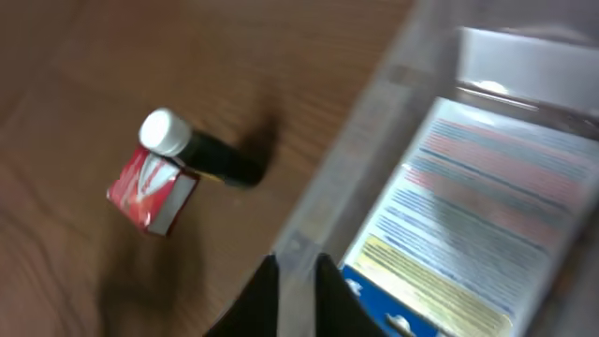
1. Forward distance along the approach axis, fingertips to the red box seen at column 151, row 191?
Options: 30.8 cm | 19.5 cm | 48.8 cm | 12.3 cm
19.5 cm
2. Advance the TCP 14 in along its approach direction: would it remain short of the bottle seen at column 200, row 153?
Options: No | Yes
No
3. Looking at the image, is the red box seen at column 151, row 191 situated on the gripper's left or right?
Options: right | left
left
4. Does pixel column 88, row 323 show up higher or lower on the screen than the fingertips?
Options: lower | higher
lower
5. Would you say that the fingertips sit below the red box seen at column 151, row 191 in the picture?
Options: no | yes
yes
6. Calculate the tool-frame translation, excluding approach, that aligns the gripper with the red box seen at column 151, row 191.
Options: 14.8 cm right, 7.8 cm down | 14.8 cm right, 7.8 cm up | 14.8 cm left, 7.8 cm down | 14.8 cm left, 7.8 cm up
14.8 cm left, 7.8 cm down
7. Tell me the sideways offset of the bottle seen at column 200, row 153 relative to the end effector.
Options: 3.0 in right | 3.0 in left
3.0 in left
